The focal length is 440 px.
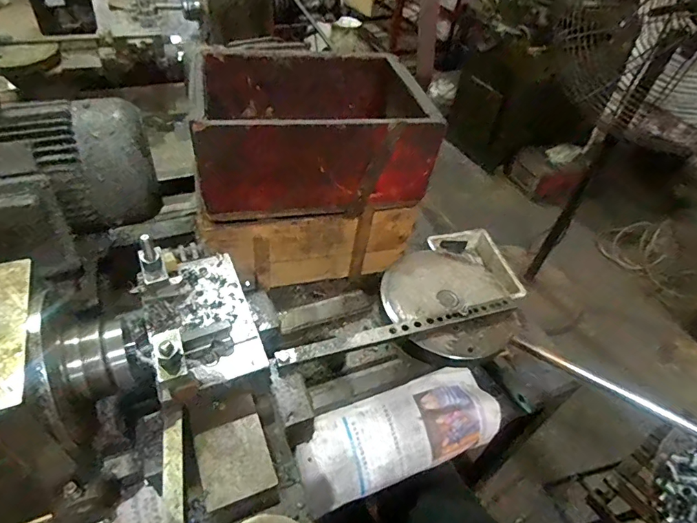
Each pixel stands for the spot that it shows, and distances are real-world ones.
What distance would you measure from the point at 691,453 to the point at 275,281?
0.713 metres

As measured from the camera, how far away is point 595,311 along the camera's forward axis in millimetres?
1805

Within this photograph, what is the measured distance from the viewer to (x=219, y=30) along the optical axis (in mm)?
1214

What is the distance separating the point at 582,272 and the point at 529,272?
281 millimetres

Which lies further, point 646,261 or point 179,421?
point 646,261

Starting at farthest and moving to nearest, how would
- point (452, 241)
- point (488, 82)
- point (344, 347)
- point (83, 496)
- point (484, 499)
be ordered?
1. point (488, 82)
2. point (484, 499)
3. point (452, 241)
4. point (344, 347)
5. point (83, 496)

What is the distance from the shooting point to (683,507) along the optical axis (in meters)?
0.628

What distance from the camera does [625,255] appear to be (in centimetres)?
211.5

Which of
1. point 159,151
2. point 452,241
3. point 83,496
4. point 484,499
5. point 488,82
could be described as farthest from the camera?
point 488,82

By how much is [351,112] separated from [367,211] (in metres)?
0.220

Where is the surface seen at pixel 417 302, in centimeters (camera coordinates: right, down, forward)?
(9.7, 5.7, 62.2)

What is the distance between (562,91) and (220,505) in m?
2.489

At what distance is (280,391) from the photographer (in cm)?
50.4

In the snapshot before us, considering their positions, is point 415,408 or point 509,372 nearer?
point 415,408

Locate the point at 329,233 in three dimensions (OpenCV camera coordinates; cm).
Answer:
(-3.2, -4.7, 73.1)

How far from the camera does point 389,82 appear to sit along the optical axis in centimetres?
79.4

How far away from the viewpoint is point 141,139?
2.068ft

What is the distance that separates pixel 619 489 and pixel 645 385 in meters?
1.220

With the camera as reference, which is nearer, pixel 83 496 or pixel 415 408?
pixel 83 496

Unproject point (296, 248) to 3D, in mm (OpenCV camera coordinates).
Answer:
(-87, -23, 734)

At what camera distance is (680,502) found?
0.634 meters

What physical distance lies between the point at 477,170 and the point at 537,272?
33.79 inches

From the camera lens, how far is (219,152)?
604 mm
